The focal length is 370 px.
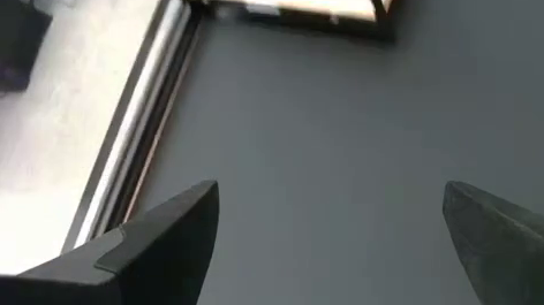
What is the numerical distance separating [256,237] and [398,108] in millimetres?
150

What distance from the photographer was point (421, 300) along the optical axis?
0.786 ft

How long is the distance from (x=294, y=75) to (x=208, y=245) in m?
0.238

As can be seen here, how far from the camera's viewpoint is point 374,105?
0.278 m

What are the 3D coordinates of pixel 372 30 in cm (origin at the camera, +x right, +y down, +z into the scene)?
(7.5, -9.1, 26.9)

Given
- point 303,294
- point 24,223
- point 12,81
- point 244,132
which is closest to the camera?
point 303,294

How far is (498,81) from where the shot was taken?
0.239m

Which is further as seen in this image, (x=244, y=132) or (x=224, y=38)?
(x=224, y=38)

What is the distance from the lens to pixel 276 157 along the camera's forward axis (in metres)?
0.310

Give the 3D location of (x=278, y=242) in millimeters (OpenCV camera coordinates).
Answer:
(5, 70, 296)

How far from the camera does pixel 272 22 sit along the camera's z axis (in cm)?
33.6

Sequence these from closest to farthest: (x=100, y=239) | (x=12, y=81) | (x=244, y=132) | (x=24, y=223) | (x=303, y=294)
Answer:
(x=100, y=239) → (x=303, y=294) → (x=244, y=132) → (x=24, y=223) → (x=12, y=81)

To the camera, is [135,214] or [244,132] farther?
[135,214]

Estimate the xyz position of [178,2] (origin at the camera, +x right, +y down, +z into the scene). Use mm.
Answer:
(-92, -148, 368)

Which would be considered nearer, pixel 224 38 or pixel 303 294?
pixel 303 294

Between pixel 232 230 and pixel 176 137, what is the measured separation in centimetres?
10.9

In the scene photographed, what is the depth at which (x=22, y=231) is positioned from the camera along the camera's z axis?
6.227ft

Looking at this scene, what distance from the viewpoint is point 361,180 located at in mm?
273

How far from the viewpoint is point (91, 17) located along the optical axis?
1962mm

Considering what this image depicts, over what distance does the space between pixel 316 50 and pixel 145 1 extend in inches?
67.61

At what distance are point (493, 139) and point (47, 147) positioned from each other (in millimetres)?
2111

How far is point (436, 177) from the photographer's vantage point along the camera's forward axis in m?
0.248

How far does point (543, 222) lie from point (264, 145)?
252 millimetres
